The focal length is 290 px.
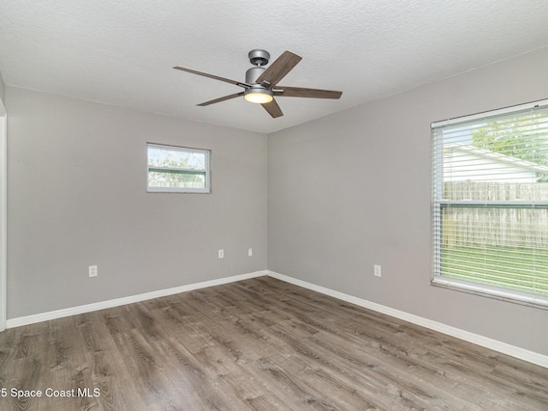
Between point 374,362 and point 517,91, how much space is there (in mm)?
2509

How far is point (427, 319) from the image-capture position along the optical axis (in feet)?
9.64

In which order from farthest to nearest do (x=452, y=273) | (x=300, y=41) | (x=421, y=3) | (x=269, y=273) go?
(x=269, y=273) → (x=452, y=273) → (x=300, y=41) → (x=421, y=3)

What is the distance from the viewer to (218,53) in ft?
7.78

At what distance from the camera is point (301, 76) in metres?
2.77

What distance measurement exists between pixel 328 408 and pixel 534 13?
2.83m

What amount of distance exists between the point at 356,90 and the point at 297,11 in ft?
4.89

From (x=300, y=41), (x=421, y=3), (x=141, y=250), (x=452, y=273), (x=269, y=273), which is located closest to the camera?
(x=421, y=3)

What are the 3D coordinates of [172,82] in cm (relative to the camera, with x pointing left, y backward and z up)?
(102, -297, 124)

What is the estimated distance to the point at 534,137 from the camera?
2315 millimetres

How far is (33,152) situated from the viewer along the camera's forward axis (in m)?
3.18

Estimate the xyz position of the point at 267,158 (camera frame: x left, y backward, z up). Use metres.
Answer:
(0.11, -5.15, 0.83)

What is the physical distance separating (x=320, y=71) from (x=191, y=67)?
1.17 meters

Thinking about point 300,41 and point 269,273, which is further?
point 269,273

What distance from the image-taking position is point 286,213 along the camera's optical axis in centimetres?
477

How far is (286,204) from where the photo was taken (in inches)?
188

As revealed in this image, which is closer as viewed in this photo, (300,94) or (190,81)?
(300,94)

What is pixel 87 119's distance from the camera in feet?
11.5

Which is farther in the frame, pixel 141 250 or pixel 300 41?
pixel 141 250

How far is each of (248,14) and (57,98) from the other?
8.78 ft

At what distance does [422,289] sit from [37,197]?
4.20 meters

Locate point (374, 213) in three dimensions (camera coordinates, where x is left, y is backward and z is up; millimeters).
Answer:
(-1208, -3456, -97)

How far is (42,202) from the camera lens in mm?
3228
